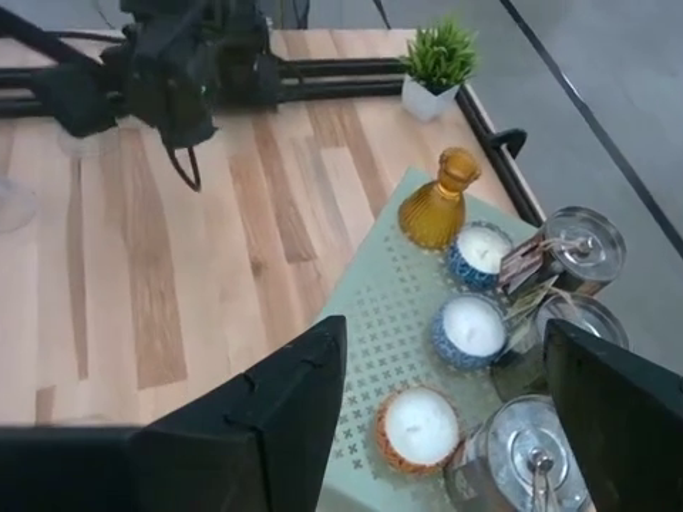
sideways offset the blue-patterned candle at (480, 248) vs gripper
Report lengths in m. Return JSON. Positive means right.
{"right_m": 0.060}

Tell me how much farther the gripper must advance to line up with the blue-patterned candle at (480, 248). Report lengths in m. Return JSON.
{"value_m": 0.308}

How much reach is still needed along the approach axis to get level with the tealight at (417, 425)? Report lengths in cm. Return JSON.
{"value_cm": 17.4}

